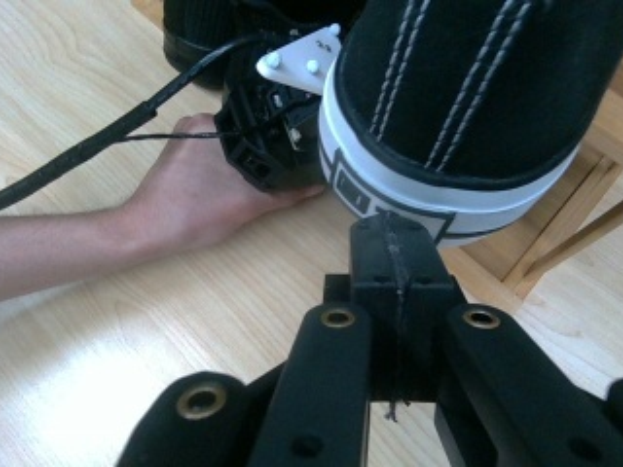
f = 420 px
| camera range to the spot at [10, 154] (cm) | 37 |
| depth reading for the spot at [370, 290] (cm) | 8 |
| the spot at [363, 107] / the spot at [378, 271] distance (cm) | 7 |
